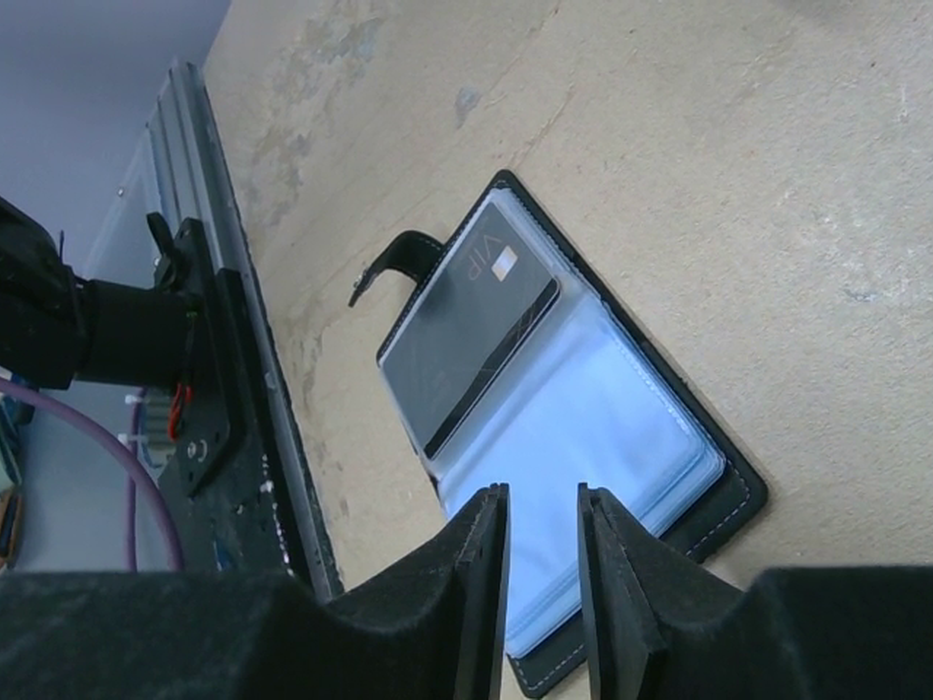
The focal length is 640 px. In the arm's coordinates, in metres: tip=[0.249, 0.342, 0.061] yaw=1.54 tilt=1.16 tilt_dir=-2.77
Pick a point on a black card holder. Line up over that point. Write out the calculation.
Black card holder: at (728, 506)
Where the gripper would land: (642, 472)
Gap right in the picture ≈ 0.023 m
Gap up in the picture ≈ -0.009 m
Picture right, in the arm's axes = (cos(yaw), sin(yaw)) = (cos(1.54), sin(1.54)) = (0.031, 1.000)
Picture up, in the arm's axes = (-sin(yaw), cos(yaw)) = (-1.000, 0.031)
Move = gap right * picture right + gap up * picture up = 0.023 * (0.031, 1.000) + (-0.009) * (-1.000, 0.031) = (0.010, 0.023) m
Target = tip + move = (0.249, 0.342) + (0.010, 0.023) = (0.259, 0.365) m
Distance to move = sqrt(0.010^2 + 0.023^2) = 0.025 m
Already lined up (within 0.02 m)? 0.025 >= 0.02, so no
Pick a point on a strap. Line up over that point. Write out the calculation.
Strap: at (410, 255)
Where the gripper would land: (642, 472)
Gap right in the picture ≈ -0.108 m
Gap up in the picture ≈ 0.089 m
Picture right, in the arm's axes = (cos(yaw), sin(yaw)) = (cos(1.54), sin(1.54)) = (0.031, 1.000)
Picture up, in the arm's axes = (-sin(yaw), cos(yaw)) = (-1.000, 0.031)
Move = gap right * picture right + gap up * picture up = -0.108 * (0.031, 1.000) + 0.089 * (-1.000, 0.031) = (-0.092, -0.105) m
Target = tip + move = (0.249, 0.342) + (-0.092, -0.105) = (0.157, 0.237) m
Distance to move = sqrt((-0.092)^2 + (-0.105)^2) = 0.140 m
Already lined up (within 0.02 m)? 0.140 >= 0.02, so no
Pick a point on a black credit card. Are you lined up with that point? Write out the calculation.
Black credit card: at (478, 312)
Where the gripper would land: (642, 472)
Gap right in the picture ≈ -0.074 m
Gap up in the picture ≈ 0.060 m
Picture right, in the arm's axes = (cos(yaw), sin(yaw)) = (cos(1.54), sin(1.54)) = (0.031, 1.000)
Picture up, in the arm's axes = (-sin(yaw), cos(yaw)) = (-1.000, 0.031)
Move = gap right * picture right + gap up * picture up = -0.074 * (0.031, 1.000) + 0.060 * (-1.000, 0.031) = (-0.062, -0.072) m
Target = tip + move = (0.249, 0.342) + (-0.062, -0.072) = (0.187, 0.270) m
Distance to move = sqrt((-0.062)^2 + (-0.072)^2) = 0.095 m
Lined up (within 0.02 m)? 0.095 >= 0.02, so no
